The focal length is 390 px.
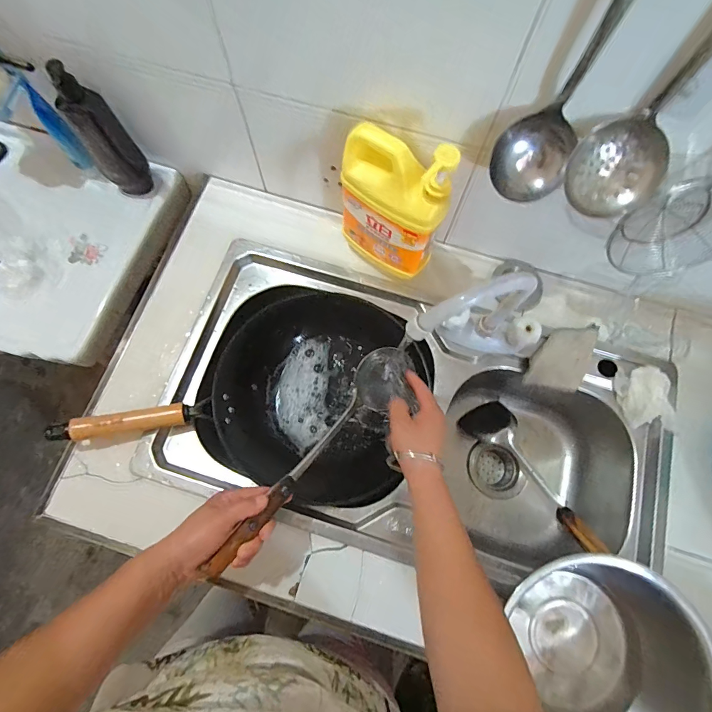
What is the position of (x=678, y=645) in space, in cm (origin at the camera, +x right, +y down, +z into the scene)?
(36.8, 33.0, 44.4)

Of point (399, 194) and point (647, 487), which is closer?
point (399, 194)

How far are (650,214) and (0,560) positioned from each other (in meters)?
1.82

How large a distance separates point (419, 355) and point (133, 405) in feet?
1.49

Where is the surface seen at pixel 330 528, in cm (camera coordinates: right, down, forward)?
(-3.5, 23.9, 53.8)

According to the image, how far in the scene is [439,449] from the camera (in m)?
0.46

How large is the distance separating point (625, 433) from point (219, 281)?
68.5cm

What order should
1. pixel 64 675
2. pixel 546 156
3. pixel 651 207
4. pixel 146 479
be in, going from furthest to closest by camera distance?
pixel 146 479
pixel 651 207
pixel 546 156
pixel 64 675

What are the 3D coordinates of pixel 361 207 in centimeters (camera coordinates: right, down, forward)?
(0.8, -20.4, 53.2)

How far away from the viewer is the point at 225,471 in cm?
60.4

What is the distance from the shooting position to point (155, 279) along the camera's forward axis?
0.64 meters

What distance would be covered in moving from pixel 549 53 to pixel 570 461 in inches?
24.17

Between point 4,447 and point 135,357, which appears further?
point 4,447

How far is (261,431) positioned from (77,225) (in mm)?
499

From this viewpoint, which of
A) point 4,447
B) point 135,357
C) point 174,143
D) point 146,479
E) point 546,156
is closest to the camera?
point 546,156

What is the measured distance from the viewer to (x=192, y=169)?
2.421 ft

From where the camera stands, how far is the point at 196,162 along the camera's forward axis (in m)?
0.73

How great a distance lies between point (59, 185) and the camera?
27.94 inches

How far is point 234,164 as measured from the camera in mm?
764

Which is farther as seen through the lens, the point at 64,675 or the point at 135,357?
the point at 135,357

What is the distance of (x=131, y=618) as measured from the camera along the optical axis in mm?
359

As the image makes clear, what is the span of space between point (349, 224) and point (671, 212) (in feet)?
1.35

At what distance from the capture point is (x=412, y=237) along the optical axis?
0.51 meters
